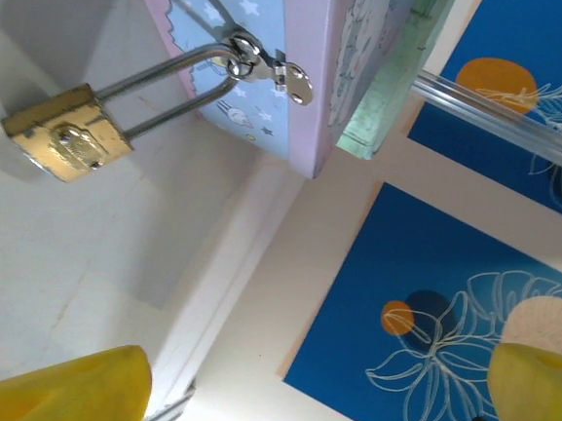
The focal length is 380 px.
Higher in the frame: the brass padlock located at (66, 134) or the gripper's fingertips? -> In the frame, the brass padlock located at (66, 134) appears higher than the gripper's fingertips.
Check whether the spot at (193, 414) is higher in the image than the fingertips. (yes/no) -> No.
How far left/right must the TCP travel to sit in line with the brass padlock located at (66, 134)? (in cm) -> To line the gripper up with the brass padlock located at (66, 134), it needs to move 7.5cm left.
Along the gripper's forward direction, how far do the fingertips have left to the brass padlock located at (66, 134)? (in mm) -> The forward offset of the brass padlock located at (66, 134) from the gripper's fingertips along the tool axis is 43mm.
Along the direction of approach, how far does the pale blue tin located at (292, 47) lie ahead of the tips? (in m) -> To be level with the pale blue tin located at (292, 47), the gripper must still advance 0.059m.
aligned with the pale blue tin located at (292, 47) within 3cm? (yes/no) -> no
